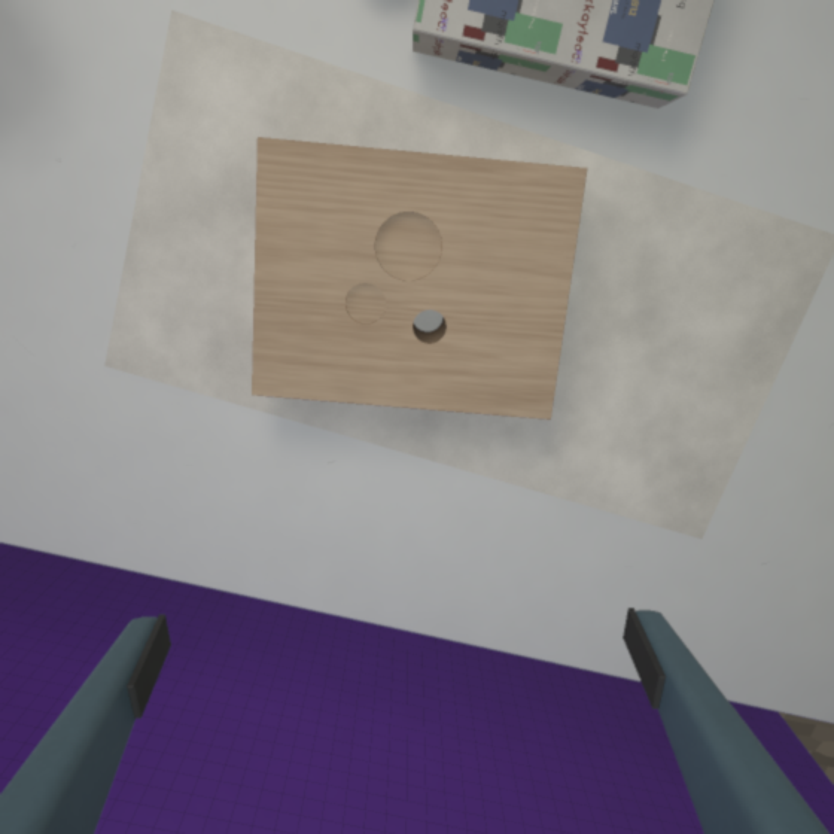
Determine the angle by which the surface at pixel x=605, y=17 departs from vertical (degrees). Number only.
90

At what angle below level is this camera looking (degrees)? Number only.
74

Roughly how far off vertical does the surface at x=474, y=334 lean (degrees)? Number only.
90

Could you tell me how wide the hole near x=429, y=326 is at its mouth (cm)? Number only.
2.0

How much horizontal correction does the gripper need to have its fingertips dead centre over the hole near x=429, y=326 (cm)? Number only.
1.6

